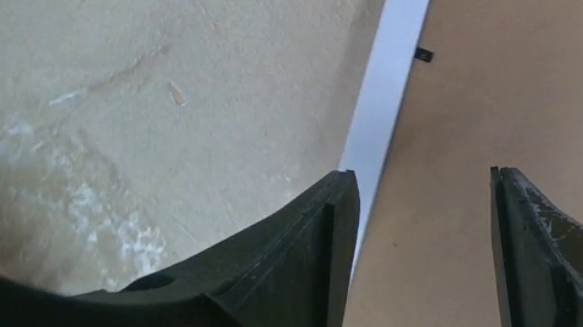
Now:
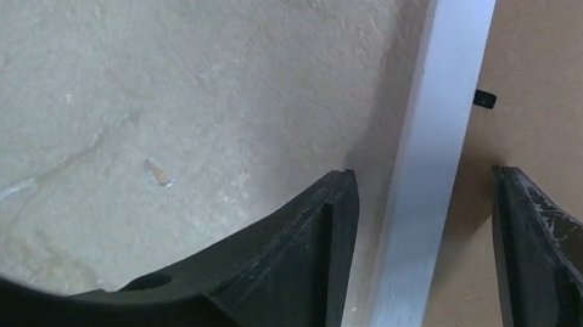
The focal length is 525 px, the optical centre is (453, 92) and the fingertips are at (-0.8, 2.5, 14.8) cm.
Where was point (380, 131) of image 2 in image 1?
[346, 79]
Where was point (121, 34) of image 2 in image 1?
out of view
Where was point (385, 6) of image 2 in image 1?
out of view
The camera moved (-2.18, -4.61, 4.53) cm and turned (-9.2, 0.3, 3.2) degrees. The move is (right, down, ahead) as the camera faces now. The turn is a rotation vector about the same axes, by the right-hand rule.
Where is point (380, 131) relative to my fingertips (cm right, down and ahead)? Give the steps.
In image 1: (346, 79)
Lens distortion: small
Corrected for the turn = (346, 79) rotated by (9.2, -0.3, -3.2) degrees = (338, 0)
Disparity in y = 0 - 131 = -131 px
Pixels from centre = 0 - 92 = -92 px
Depth = (focal length × move down - pixels from centre × move ahead) / disparity = (525 × (-4.61) - (-92) × 4.53) / (-131) = (-2420.25 - (-416.76)) / (-131) = -2003.49 / (-131) = 15.3 cm
Right of the camera = (x - centre x) × depth / focal length = (380 - 453) × 15.3 / 525 = -2.1 cm
Down from the camera = (y - centre y) × depth / focal length = (131 - 92) × 15.3 / 525 = 1.1 cm
From the fingertips = (right, down, depth) - fingertips = (-2.1, 1.1, 15.3) - (-0.8, 2.5, 14.8) = (-1.3, -1.4, 0.5) cm
If I closed now, would that point be between the fingertips? maybe
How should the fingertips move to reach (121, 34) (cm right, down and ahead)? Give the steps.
In image 1: out of view, so can't triangulate
Depth ≈ 13.4 cm
Right of the camera = (x - centre x) × depth / focal length = (121 - 453) × 13.4 / 525 = -8.5 cm
Down from the camera = (y - centre y) × depth / focal length = (34 - 92) × 13.4 / 525 = -1.5 cm
From the fingertips = (right, down, depth) - fingertips = (-8.5, -1.5, 13.4) - (-0.8, 2.5, 14.8) = (-7.7, -4.0, -1.4) cm
If I closed now, would that point be between the fingertips? no
